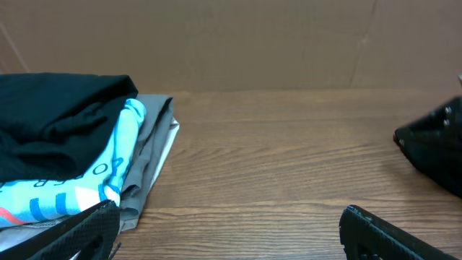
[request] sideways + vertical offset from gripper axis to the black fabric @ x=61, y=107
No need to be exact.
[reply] 0.20m left and 0.02m down.
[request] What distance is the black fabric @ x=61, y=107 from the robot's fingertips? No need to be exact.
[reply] About 0.27m.
